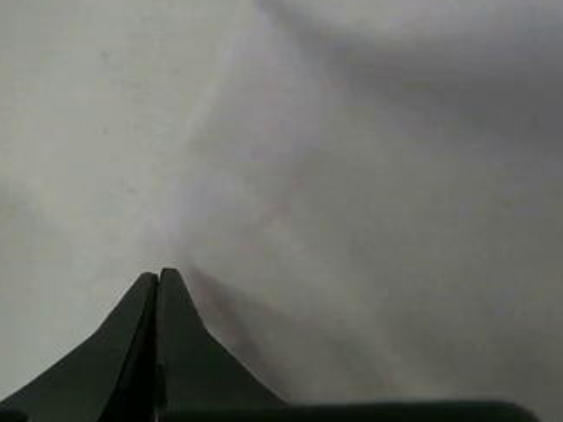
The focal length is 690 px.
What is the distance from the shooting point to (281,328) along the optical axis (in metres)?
0.159

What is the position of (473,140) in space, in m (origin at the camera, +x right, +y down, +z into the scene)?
(0.034, -0.013, 0.130)

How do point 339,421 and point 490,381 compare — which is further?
point 490,381

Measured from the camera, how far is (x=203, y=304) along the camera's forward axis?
173 millimetres

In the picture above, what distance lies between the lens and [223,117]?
0.164 meters

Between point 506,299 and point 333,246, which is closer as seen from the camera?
point 506,299

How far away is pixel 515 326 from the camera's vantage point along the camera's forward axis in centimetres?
12.8

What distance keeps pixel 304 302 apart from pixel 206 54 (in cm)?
6.4

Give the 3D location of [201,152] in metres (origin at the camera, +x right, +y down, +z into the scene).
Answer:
(-0.020, -0.015, 0.170)

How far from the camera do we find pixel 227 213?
0.544 ft

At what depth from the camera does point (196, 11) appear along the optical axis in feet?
0.549

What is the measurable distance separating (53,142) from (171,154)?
2.08 inches

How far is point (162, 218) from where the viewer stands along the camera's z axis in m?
0.180

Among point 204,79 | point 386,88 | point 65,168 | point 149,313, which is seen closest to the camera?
point 149,313

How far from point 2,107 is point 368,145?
0.139 meters

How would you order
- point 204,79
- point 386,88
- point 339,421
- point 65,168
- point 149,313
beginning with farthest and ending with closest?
1. point 65,168
2. point 204,79
3. point 386,88
4. point 149,313
5. point 339,421

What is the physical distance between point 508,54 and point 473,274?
4.0 cm

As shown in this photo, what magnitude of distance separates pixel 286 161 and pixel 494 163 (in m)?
0.045

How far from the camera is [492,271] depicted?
0.130m

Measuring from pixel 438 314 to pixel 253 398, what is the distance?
2.52 inches

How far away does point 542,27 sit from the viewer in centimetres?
12.1

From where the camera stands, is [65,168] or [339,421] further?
[65,168]

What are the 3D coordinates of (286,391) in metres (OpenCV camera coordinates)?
(0.001, 0.041, 0.160)
